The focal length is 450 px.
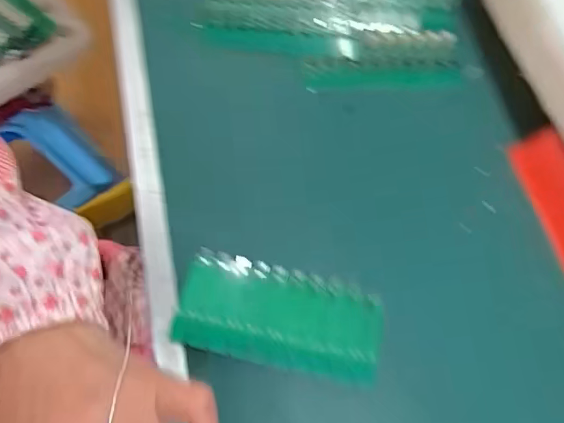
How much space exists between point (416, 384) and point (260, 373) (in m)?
0.134

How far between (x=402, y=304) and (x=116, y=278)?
0.276 meters

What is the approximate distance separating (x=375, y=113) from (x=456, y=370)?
0.711 ft

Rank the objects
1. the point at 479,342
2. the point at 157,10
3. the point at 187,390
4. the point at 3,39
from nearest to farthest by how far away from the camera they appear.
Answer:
1. the point at 187,390
2. the point at 479,342
3. the point at 157,10
4. the point at 3,39

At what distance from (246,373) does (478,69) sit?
0.325 m

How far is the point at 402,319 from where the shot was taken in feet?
1.167

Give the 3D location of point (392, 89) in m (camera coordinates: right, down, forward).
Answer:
(0.096, -0.106, 0.385)

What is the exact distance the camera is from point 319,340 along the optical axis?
0.991 ft

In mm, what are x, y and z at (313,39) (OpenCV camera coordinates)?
(29, -154, 399)

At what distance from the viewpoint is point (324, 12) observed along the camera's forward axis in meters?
0.391

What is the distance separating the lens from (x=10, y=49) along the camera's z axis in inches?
24.60

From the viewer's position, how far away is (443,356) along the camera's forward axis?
0.347 m

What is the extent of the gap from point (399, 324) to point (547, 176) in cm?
16.1

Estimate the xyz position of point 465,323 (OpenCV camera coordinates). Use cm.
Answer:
(14.3, 8.7, 34.5)

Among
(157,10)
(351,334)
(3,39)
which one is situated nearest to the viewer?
(351,334)

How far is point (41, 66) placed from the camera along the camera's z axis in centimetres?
63.9

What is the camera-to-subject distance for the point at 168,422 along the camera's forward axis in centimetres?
20.7

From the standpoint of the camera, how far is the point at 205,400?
0.211 m

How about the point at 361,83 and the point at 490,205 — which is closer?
the point at 490,205

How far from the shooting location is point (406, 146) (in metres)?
0.375

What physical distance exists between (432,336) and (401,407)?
2.39 inches

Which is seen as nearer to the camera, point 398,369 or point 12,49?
point 398,369

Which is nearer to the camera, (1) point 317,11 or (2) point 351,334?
(2) point 351,334
